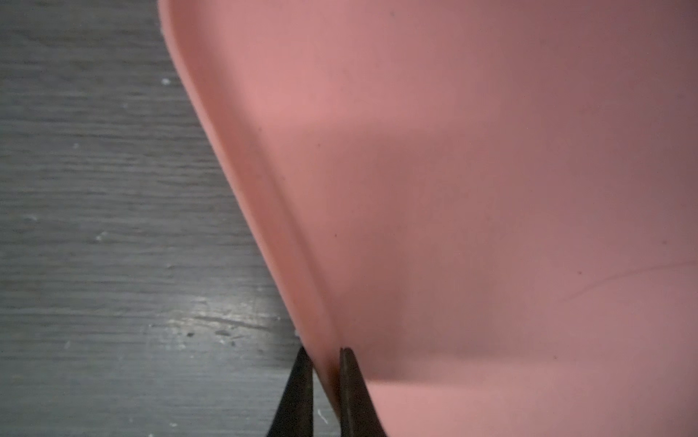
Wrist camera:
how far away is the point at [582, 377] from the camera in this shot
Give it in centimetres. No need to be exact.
Around 9 cm.

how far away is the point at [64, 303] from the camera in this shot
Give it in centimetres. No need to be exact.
Around 9 cm.

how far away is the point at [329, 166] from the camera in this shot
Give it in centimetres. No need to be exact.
Around 8 cm.

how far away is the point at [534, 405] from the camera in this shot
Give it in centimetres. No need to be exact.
Around 10 cm.

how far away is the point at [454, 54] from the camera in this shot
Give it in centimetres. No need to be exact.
Around 7 cm.

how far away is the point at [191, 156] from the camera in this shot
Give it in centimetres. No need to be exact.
Around 8 cm.

